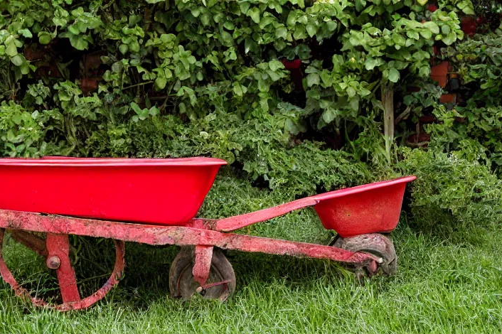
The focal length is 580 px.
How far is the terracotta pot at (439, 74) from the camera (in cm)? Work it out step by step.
Opposite edges: (445, 61), (440, 87)
True size ≈ 21.3 cm
Size in the image = √((445 - 440)² + (87 - 61)²) = 26 px
Distance from the camera = focal length · true size / size in the image = 580 · 21.3 / 26 = 475.2 cm
